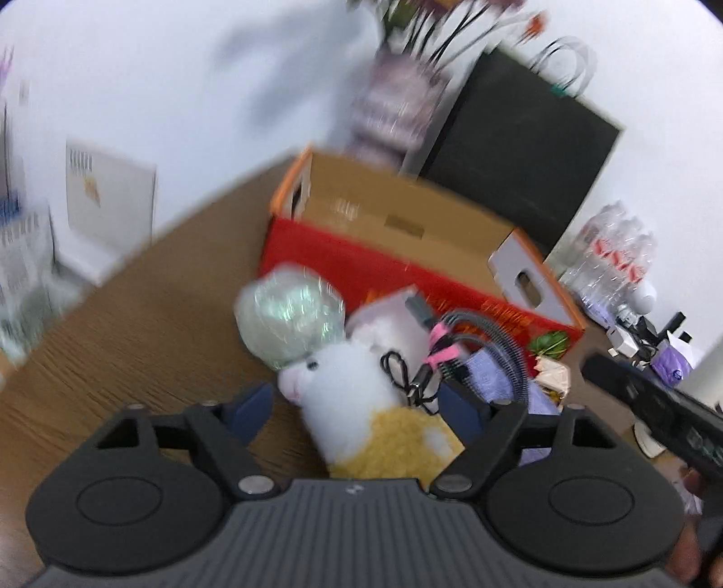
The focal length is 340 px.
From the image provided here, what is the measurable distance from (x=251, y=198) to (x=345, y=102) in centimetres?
31.1

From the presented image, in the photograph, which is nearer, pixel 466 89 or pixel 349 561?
pixel 349 561

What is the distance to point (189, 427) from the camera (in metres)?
0.082

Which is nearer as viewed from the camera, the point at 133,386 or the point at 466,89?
the point at 133,386

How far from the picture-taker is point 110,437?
6.9cm

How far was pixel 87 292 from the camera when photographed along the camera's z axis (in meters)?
0.194

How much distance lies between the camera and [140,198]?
0.722 m

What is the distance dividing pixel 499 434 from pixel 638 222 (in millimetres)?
733

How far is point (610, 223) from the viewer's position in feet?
1.752

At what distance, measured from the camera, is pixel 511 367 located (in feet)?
0.771

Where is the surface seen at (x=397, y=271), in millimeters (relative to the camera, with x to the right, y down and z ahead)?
(29, -24, 253)

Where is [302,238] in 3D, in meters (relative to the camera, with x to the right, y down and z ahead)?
(-0.040, -0.045, 0.235)

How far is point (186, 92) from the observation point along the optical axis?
56.2 centimetres

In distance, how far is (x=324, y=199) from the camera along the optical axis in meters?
0.444

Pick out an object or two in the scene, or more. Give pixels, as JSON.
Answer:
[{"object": "shiny clear ball", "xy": [289, 321]}]

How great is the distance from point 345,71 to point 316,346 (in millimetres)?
547

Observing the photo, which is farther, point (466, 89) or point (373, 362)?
point (466, 89)

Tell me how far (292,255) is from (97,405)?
170mm
